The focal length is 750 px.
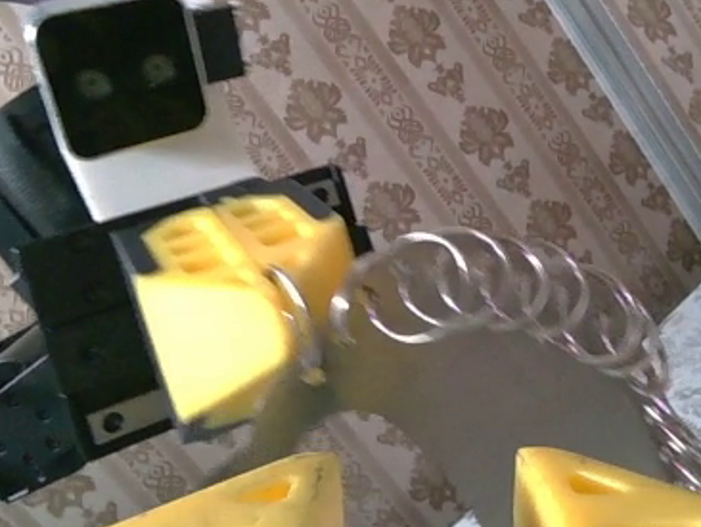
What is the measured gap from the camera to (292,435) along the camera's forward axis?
153 millimetres

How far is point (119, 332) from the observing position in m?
0.22

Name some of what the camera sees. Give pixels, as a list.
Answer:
- keyring [520,296]

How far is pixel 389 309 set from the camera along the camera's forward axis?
155mm

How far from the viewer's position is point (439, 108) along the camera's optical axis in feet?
2.71

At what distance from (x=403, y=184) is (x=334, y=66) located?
0.488 ft

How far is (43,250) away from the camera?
8.40 inches

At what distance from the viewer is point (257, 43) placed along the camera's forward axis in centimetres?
77.4

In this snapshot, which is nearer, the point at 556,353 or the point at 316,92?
the point at 556,353

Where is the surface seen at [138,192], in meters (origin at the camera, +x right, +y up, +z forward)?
(-0.063, 0.022, 0.229)

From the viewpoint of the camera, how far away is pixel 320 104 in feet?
2.61

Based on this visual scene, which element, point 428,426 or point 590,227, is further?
point 590,227

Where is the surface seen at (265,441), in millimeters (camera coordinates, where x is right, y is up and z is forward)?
(-16, -34, 151)

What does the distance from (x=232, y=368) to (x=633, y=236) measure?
2.690 feet

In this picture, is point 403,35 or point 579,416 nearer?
point 579,416

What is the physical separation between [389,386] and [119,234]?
0.09 m

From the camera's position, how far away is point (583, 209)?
34.44 inches

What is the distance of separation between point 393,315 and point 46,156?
17.9cm
